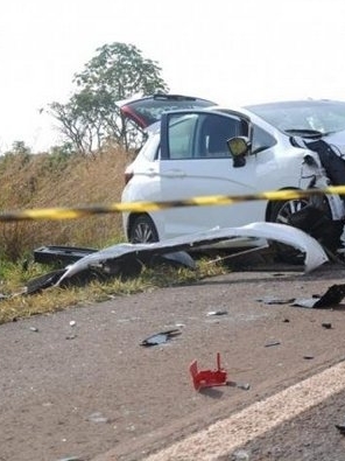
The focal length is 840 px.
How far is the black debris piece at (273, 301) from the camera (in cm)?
634.0
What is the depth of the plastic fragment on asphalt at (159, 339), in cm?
531.6
